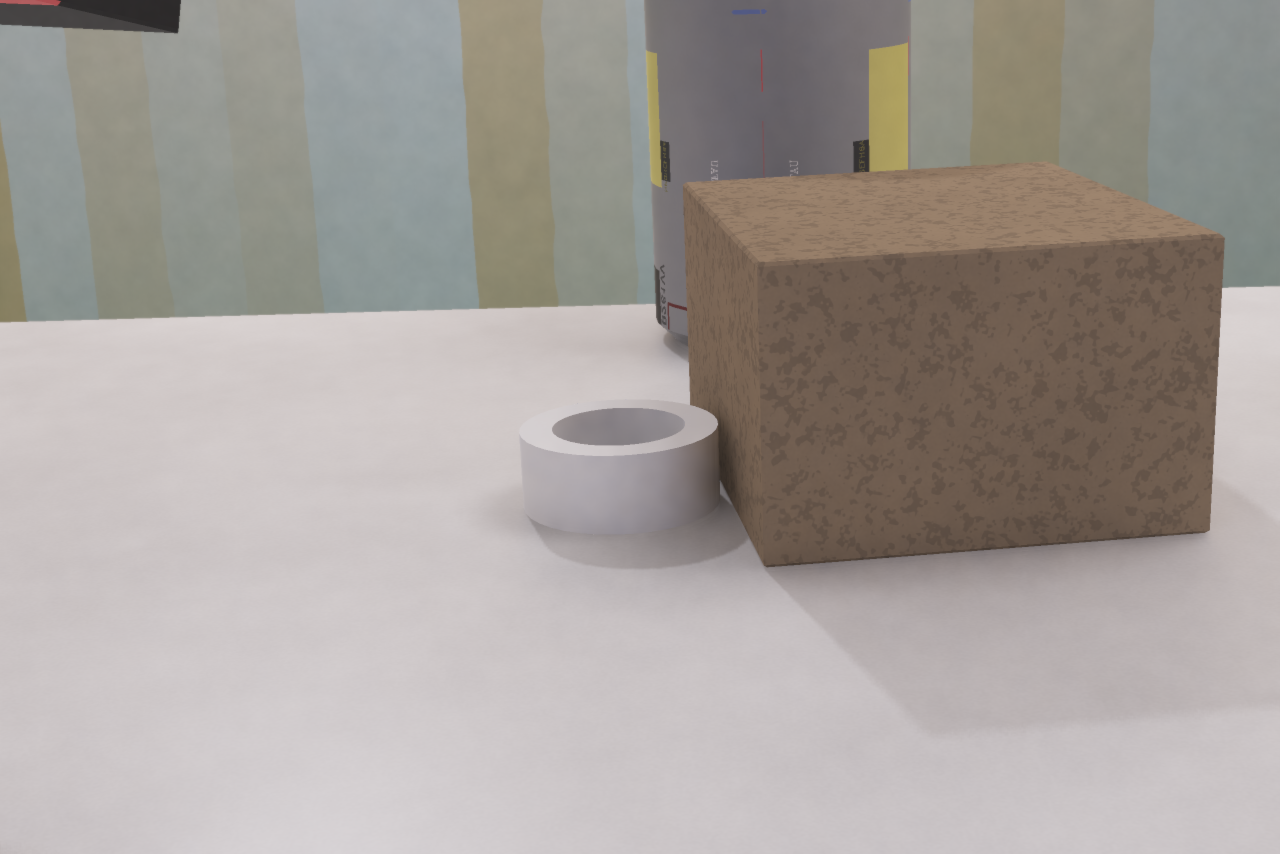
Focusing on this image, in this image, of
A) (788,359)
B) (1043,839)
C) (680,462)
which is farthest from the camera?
(680,462)

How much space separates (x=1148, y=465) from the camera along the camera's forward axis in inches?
15.55

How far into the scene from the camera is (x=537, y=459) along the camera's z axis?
421 mm

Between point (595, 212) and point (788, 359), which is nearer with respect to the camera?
point (788, 359)

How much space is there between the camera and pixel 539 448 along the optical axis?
1.376 ft

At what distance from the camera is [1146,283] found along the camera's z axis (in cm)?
38.3

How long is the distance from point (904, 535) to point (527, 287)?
3.34m

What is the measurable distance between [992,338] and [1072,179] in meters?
0.10

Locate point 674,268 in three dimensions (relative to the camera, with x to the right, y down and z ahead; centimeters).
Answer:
(1.1, -5.0, 57.3)

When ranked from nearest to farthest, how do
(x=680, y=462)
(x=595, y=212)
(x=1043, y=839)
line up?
1. (x=1043, y=839)
2. (x=680, y=462)
3. (x=595, y=212)

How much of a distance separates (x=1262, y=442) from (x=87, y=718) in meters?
0.30

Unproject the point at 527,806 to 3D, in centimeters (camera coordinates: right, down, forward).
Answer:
(-1.8, 6.1, 29.4)

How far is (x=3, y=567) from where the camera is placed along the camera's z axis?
1.352 feet

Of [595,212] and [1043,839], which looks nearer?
[1043,839]

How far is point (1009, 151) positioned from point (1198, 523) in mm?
3189

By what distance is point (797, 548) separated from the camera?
0.39 meters

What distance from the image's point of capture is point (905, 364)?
0.38 meters

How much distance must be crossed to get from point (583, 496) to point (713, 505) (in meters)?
0.03

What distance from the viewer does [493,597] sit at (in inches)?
15.04

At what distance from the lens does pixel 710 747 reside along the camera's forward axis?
0.31m

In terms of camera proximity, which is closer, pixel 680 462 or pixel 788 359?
pixel 788 359

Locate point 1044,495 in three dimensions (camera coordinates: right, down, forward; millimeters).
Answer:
(88, 15, 394)

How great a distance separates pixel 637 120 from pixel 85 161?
1.17 m
